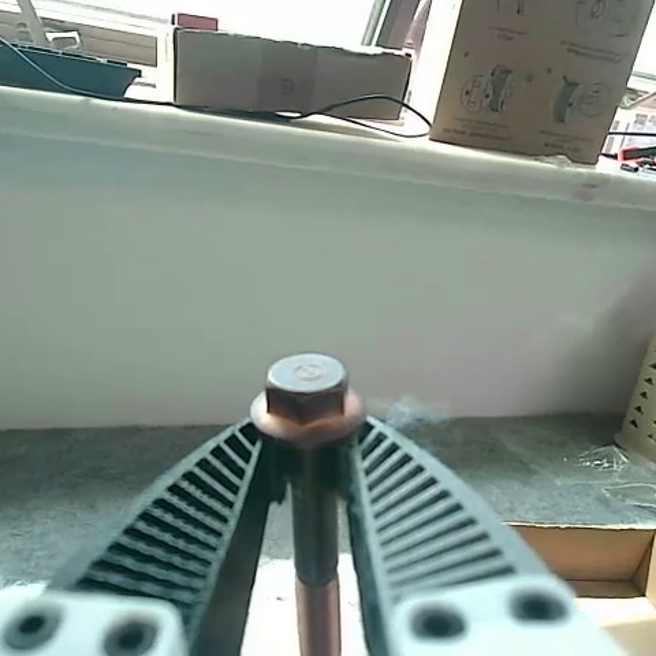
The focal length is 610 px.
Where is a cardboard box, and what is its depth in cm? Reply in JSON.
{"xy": [518, 75], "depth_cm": 56.1}
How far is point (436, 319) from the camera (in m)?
0.590
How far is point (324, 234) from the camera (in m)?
0.523
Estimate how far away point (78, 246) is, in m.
0.472
